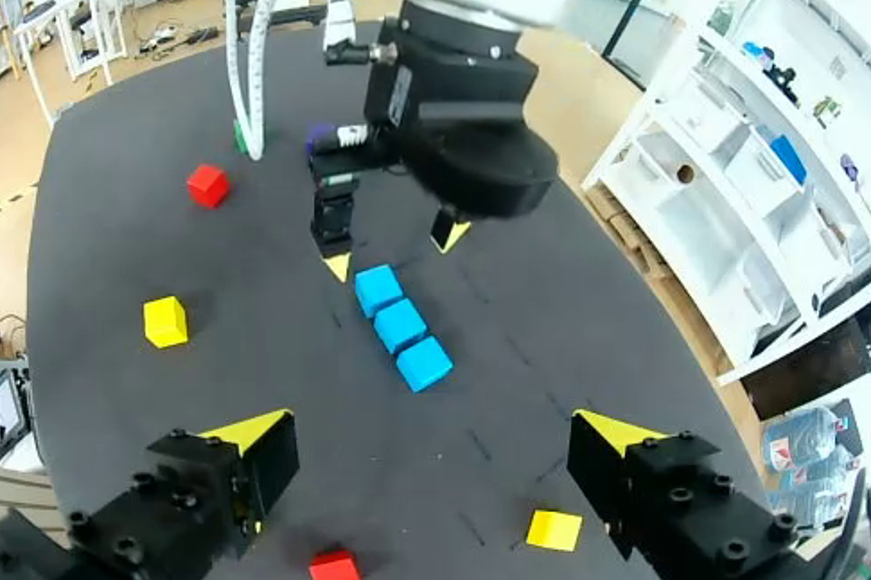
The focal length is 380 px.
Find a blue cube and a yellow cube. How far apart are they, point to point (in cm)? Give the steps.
Blue cube: pixel (424, 363), depth ≈ 28.7 cm
Yellow cube: pixel (166, 322), depth ≈ 24.2 cm
Difference in the image plane ≈ 20.8 cm
Depth difference = 28.7 - 24.2 = 4.5 cm
Straight-line distance = sqrt(difference in the image plane^2 + depth difference^2) = sqrt(20.8^2 + 4.5^2) = 21.3 cm
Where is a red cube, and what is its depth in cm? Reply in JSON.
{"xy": [336, 579], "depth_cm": 18.9}
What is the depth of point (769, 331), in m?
1.297
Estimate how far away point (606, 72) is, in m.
2.674
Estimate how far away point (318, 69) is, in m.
0.492
